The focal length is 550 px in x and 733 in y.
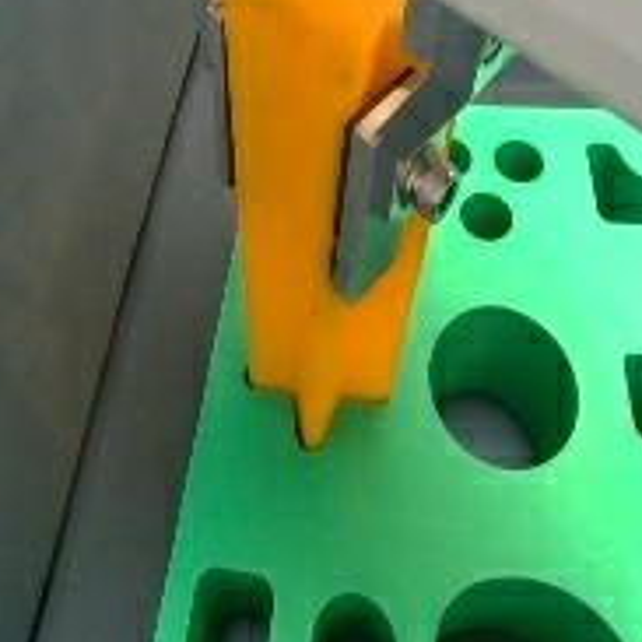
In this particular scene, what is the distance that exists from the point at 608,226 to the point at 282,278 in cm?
15.3

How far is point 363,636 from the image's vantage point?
0.20m

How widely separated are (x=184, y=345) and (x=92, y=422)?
5.4 cm

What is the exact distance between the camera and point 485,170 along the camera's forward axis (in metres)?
0.26

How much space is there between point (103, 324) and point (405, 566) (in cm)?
18.2

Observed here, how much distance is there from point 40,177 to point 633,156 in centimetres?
28.5

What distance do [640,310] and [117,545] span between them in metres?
0.23

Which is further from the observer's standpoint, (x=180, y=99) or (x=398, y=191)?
(x=180, y=99)

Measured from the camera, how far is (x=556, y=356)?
21.9 centimetres

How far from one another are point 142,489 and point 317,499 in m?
0.10

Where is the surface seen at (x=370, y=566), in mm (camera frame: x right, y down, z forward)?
(16, 60, 182)

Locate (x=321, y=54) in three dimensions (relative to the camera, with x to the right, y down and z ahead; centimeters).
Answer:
(0.0, -4.5, 12.3)

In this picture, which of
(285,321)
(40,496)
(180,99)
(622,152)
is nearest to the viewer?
(285,321)

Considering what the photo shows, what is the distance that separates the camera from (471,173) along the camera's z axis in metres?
0.26

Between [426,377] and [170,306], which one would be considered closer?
[426,377]

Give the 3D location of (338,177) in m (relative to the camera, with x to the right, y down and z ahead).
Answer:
(0.004, -0.027, 0.140)

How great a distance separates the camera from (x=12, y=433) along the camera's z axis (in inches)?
9.07

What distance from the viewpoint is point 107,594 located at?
227mm

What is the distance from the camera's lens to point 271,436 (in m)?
0.20

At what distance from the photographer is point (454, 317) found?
22.4cm

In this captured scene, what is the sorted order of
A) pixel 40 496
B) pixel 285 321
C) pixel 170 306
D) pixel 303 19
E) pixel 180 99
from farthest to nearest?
pixel 180 99 > pixel 170 306 > pixel 40 496 > pixel 285 321 > pixel 303 19

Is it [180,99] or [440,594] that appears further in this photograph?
[180,99]

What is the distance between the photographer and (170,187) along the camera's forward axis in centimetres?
33.5
